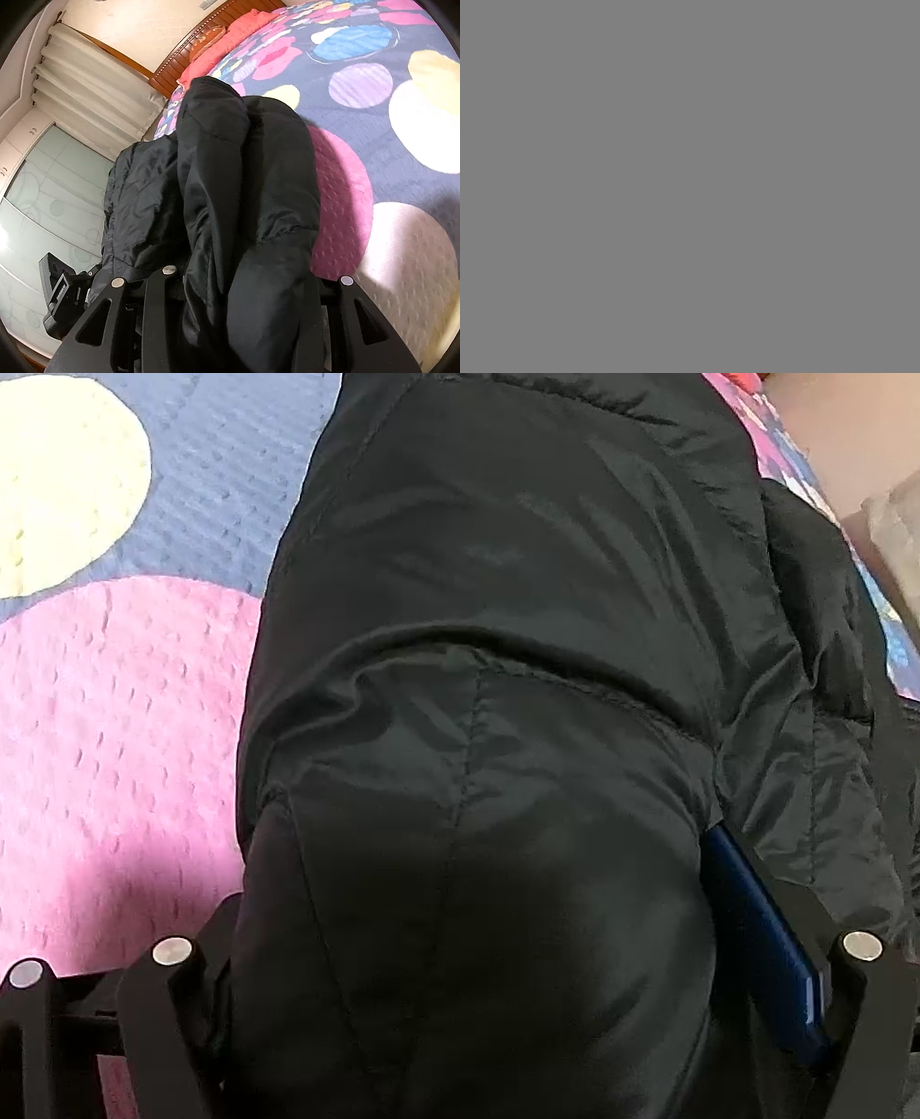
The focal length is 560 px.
the black padded jacket @ [519, 576] depth estimate - 86 mm
camera-nearest of point [692, 417] and point [403, 828] - point [403, 828]
closest to lens, point [713, 444] or point [611, 961] - point [611, 961]
depth reading for point [333, 986] - 66 mm
true distance point [713, 444] to the black padded jacket @ [519, 576] - 73 mm
